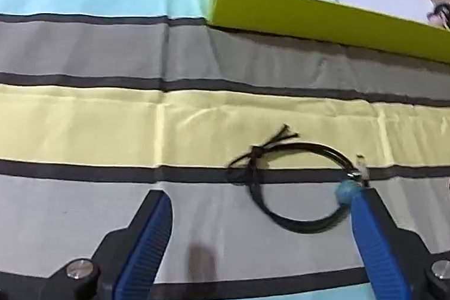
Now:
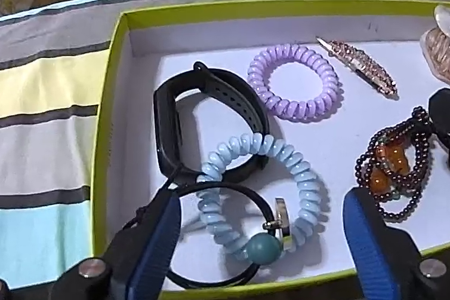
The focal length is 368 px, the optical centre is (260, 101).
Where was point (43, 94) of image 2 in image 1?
out of view
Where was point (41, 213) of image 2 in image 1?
out of view
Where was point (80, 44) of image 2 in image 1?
out of view
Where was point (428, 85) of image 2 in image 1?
out of view
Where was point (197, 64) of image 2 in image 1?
out of view
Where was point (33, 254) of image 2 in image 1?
out of view
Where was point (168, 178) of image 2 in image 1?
out of view
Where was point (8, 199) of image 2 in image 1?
out of view
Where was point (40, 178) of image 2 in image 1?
out of view
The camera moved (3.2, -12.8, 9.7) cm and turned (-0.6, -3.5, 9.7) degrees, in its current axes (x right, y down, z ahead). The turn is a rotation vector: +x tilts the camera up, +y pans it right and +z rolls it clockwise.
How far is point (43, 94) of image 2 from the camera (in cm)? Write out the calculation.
In image 1: out of view, so can't triangulate
Depth ≈ 19.3 cm
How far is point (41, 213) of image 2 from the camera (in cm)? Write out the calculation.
In image 1: out of view, so can't triangulate
Depth ≈ 14.8 cm
